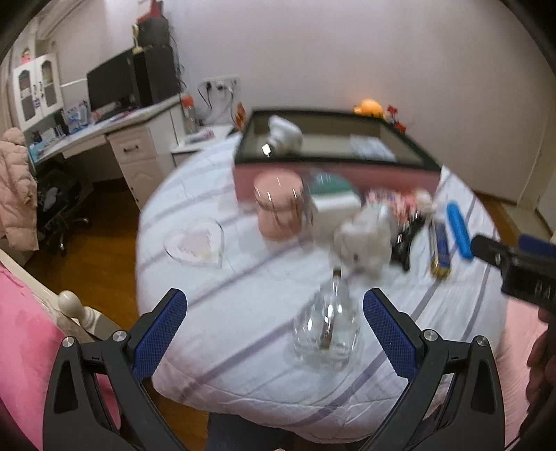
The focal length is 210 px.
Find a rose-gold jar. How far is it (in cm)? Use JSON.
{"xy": [278, 190], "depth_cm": 18.6}
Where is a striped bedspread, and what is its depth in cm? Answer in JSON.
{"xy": [230, 359], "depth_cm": 12.8}
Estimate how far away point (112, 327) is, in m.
0.42
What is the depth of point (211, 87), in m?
1.14
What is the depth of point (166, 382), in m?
0.13
